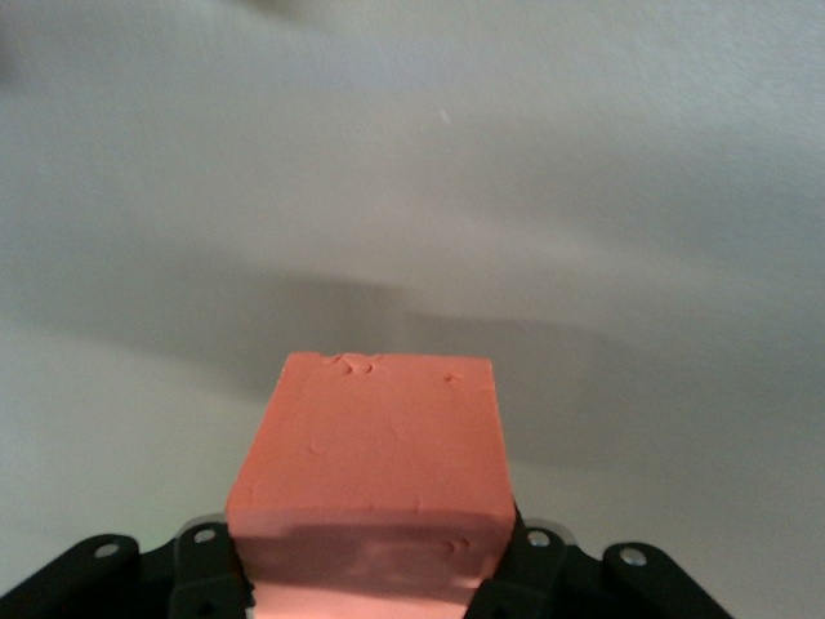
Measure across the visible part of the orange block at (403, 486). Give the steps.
Actual span ≈ 6.0 cm
Opposite edges: (235, 486), (509, 486)
Span in pixels = 509 − 235 = 274 px
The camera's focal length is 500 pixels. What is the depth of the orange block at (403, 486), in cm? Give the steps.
Depth = focal length × actual span ÷ span in pixels = 500 × 6.0 ÷ 274 = 10.9 cm
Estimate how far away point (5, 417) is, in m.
0.268
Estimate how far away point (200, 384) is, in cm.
24.5
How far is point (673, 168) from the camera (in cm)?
18.0
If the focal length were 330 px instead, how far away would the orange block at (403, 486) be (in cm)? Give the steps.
Depth = focal length × actual span ÷ span in pixels = 330 × 6.0 ÷ 274 = 7.2 cm
